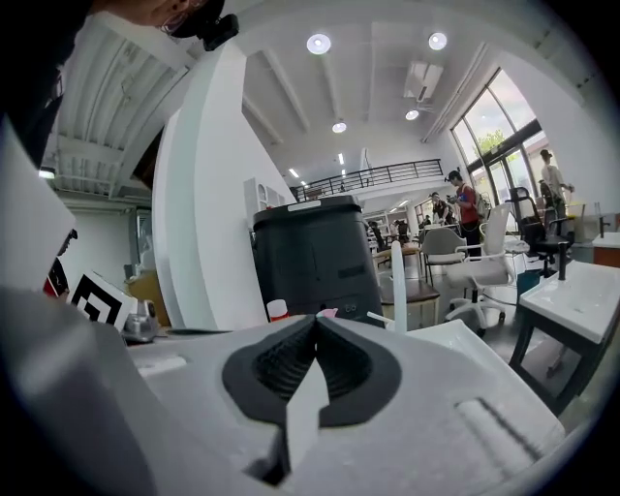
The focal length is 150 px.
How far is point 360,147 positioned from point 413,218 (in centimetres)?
365.9

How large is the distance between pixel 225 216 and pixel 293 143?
20.522ft

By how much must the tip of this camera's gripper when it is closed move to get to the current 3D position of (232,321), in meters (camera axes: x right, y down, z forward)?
(-0.246, 0.189, 0.298)

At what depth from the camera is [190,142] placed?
34.7 centimetres

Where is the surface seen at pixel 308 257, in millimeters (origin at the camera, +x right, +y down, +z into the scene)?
(-14, 49, 611)

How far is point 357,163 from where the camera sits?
5.916m

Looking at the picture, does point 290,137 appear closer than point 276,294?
No

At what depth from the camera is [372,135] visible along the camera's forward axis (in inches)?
188.83

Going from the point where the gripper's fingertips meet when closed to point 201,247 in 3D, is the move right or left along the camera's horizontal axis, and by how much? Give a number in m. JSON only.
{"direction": "left", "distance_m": 0.301}

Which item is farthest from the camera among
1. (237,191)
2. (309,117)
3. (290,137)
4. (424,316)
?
(290,137)

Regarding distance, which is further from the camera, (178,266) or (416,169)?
(416,169)

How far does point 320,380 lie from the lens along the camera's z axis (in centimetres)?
32.3

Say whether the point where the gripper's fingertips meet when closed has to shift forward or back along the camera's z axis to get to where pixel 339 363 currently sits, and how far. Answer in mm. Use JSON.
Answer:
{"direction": "back", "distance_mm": 32}

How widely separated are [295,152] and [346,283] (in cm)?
645.1

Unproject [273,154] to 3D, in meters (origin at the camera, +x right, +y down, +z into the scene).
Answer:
(-1.631, -3.888, 5.552)

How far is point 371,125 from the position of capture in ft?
14.795

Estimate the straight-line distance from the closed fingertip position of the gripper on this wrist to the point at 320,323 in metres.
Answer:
0.017

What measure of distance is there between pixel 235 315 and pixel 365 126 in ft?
22.301

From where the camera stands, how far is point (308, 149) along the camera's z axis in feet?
17.857

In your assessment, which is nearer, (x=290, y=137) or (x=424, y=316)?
(x=424, y=316)

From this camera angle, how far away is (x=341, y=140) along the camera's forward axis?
5111mm

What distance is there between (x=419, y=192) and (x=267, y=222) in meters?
6.511

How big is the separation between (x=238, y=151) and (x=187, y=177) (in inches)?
12.09

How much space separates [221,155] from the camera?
451 mm

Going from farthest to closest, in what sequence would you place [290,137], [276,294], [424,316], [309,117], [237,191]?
[290,137]
[309,117]
[424,316]
[276,294]
[237,191]

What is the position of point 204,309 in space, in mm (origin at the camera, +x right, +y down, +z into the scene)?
(-310, 185, 348)

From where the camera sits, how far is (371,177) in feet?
17.778
